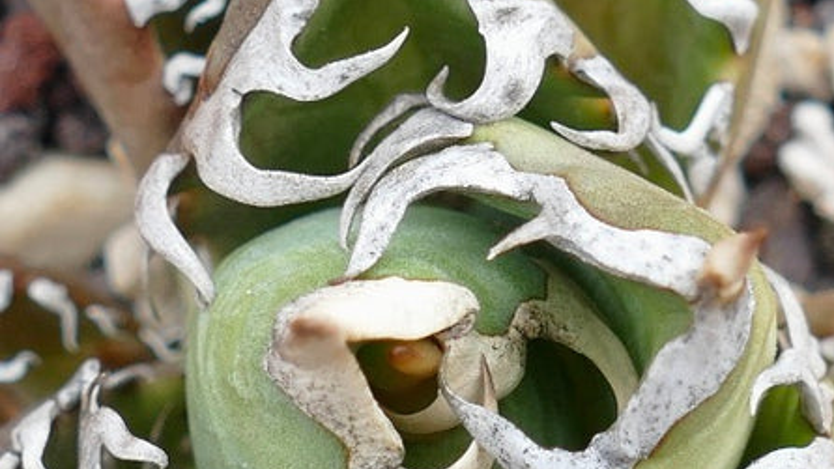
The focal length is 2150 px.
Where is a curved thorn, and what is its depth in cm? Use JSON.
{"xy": [165, 225], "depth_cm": 21.9}
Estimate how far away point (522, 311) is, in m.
0.21
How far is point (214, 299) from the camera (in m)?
0.21
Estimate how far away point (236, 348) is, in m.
0.21
